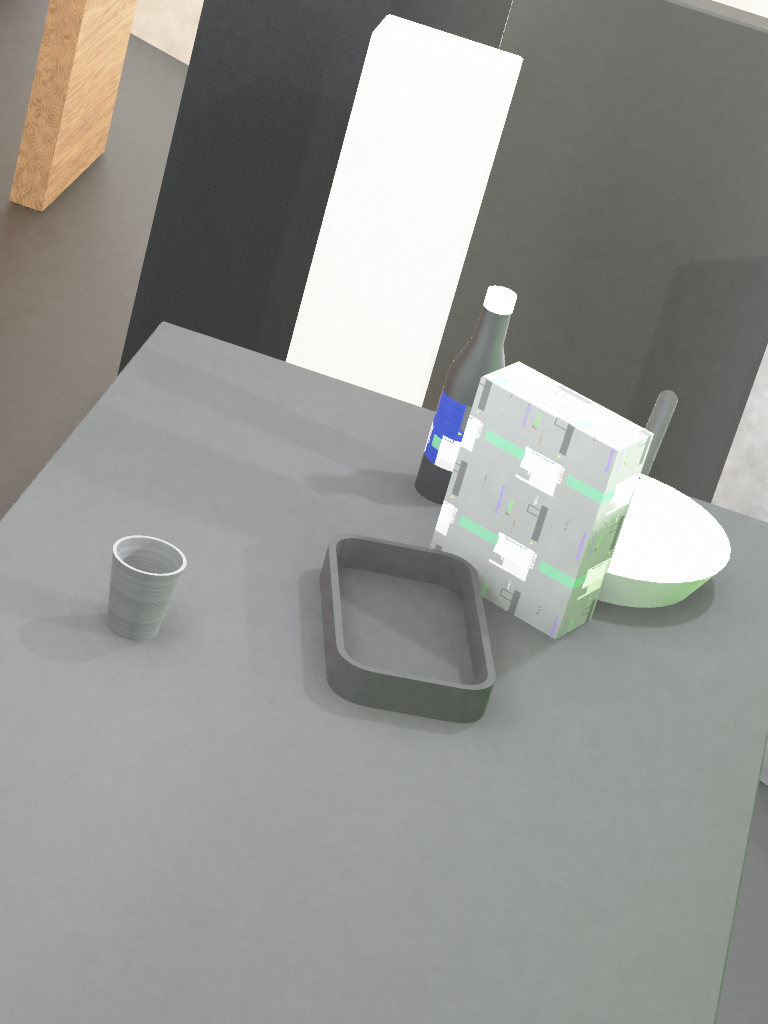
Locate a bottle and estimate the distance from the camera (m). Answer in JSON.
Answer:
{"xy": [463, 393], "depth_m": 2.701}

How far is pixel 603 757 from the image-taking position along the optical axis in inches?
95.02

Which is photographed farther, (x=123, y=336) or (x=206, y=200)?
(x=123, y=336)

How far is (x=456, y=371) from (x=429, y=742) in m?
0.485

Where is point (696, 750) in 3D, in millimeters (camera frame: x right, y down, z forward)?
(286, 218, 2465)

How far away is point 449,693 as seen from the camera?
2.385m

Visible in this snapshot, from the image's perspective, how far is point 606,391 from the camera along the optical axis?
4.174 m

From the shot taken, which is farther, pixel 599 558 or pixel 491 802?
pixel 599 558

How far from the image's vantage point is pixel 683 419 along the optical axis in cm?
416.6

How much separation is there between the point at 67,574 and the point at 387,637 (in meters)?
0.300

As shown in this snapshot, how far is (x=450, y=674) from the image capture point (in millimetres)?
2466

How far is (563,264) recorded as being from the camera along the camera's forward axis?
410.2cm

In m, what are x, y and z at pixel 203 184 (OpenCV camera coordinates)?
(-0.296, -0.537, 4.421)

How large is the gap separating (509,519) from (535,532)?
3.0 centimetres

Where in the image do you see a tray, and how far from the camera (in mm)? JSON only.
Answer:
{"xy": [405, 629], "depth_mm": 2516}

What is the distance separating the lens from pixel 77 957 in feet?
6.518

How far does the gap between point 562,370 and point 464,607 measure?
64.82 inches

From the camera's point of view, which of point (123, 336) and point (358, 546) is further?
point (123, 336)

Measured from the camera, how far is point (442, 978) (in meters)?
2.075
